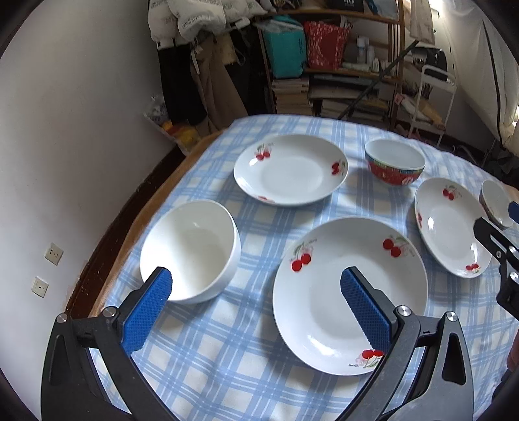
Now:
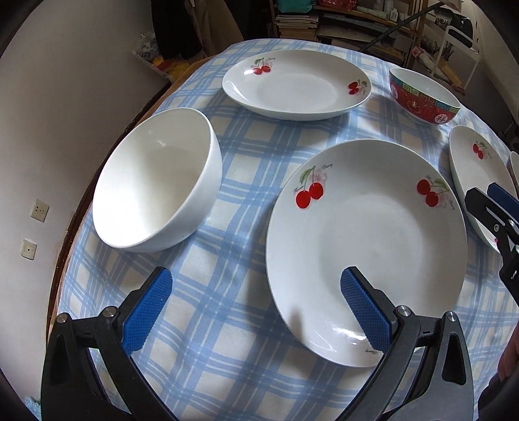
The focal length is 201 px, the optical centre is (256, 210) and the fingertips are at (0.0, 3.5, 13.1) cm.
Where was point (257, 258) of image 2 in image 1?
[267, 306]
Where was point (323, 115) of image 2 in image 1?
[310, 202]
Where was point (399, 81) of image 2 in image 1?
[371, 158]
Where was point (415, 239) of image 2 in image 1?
[383, 284]
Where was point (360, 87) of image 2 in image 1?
[340, 168]
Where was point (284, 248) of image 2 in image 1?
[285, 298]
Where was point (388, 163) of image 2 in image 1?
[358, 232]
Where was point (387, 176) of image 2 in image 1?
[359, 241]
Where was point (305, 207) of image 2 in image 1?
[298, 270]
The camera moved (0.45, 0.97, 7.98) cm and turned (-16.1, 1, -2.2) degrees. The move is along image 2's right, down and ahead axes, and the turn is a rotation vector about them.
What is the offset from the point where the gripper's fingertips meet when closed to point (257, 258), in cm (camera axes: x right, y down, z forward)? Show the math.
Same point in image 1: (267, 306)
Lens distortion: too large to triangulate
Estimated depth ≈ 15.8 cm
Right of the camera = (x - centre x) * depth / focal length = (257 - 256) * 15.8 / 201 = 0.1 cm
Down from the camera = (y - centre y) * depth / focal length = (258 - 210) * 15.8 / 201 = 3.8 cm
From the fingertips = (right, down, depth) - fingertips = (0.1, 3.8, 15.8) - (0.0, 3.5, 13.1) = (0.1, 0.3, 2.7) cm
Would closing now pinch that exact spot? no
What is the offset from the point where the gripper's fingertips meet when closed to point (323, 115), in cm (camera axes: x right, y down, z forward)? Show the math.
Same point in image 1: (310, 202)
Lens distortion: too large to triangulate
Estimated depth ≈ 16.8 cm
Right of the camera ≈ 6.3 cm
Down from the camera ≈ -9.1 cm
From the fingertips = (right, down, depth) - fingertips = (6.3, -9.1, 16.8) - (0.0, 3.5, 13.1) = (6.3, -12.6, 3.7) cm
Would closing now pinch that exact spot? no
